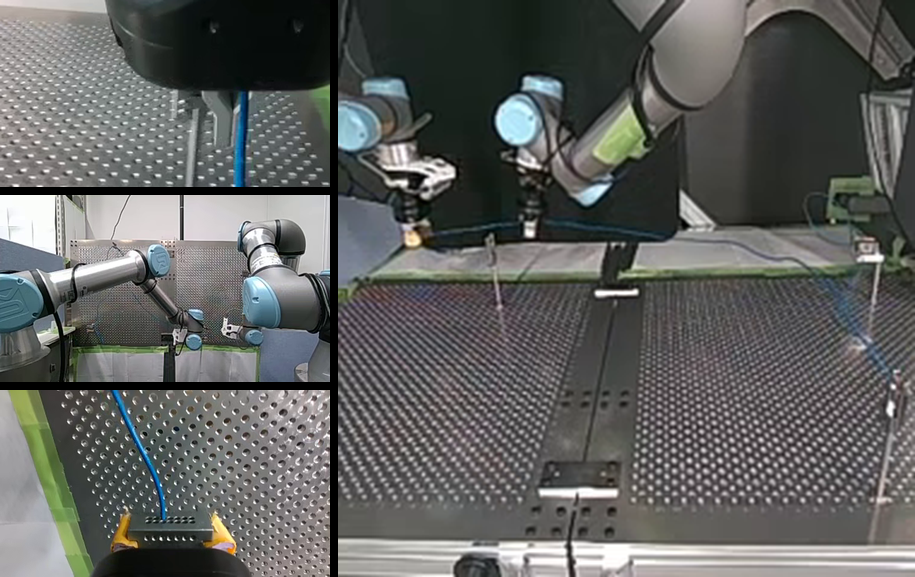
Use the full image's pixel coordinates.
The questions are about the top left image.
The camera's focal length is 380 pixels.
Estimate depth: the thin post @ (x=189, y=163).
27.4cm.

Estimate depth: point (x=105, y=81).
50.2cm.

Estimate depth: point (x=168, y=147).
38.8cm.

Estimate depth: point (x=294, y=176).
35.9cm.

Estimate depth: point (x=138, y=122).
42.5cm.

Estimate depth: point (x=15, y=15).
67.1cm.

